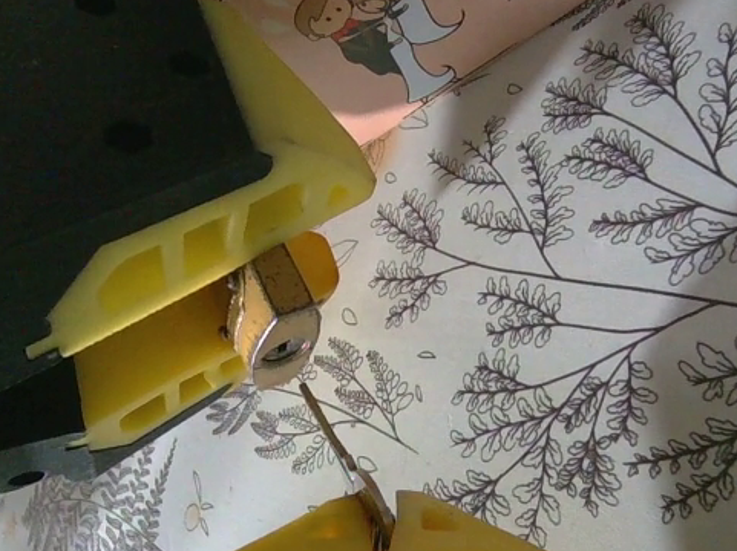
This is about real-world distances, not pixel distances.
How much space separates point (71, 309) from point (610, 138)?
0.305 feet

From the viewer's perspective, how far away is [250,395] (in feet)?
0.56

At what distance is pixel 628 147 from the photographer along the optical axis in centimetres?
10.5

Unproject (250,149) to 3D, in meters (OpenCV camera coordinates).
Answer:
(-0.016, -0.017, 0.080)

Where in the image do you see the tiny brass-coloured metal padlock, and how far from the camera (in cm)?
[279,339], 10.3 cm

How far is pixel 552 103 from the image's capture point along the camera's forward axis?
0.12 m

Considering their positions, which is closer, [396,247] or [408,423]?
[408,423]

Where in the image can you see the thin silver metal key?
(334, 444)

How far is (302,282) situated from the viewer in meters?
0.10

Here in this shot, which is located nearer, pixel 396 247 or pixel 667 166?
pixel 667 166

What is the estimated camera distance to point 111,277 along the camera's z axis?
0.261 feet

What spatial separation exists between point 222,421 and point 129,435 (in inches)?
2.53

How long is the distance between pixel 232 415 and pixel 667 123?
13.4 centimetres

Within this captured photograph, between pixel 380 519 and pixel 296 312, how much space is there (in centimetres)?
3.6

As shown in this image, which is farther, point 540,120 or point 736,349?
point 540,120

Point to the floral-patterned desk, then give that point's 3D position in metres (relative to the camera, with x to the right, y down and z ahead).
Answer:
(641, 335), at (0.043, 0.009, 0.093)

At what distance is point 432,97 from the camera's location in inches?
5.93

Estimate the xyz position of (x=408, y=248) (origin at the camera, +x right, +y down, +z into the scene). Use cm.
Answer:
(0.9, -0.6, 14.0)

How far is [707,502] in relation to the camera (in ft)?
0.26

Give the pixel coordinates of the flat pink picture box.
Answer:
(379, 29)

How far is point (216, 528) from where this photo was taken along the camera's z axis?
0.16m
